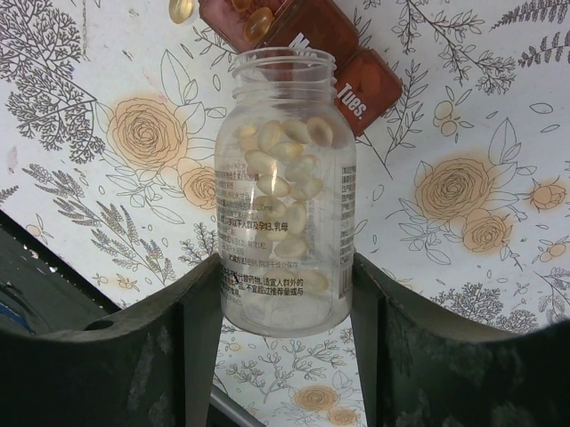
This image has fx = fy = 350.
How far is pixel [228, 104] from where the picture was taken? 17.5 centimeters
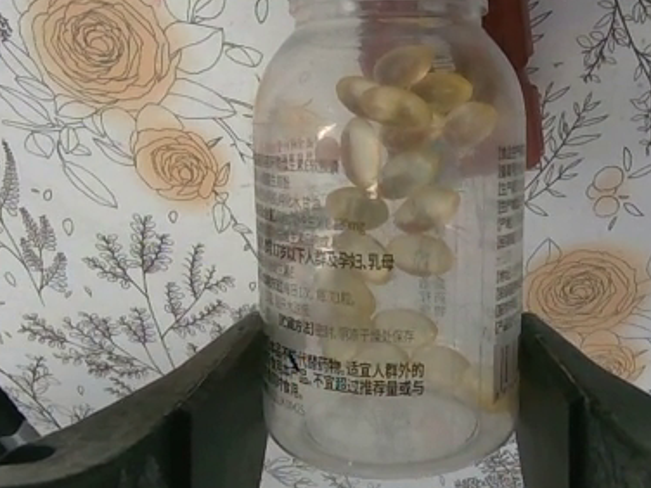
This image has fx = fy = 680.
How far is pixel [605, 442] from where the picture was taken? 7.2 centimeters
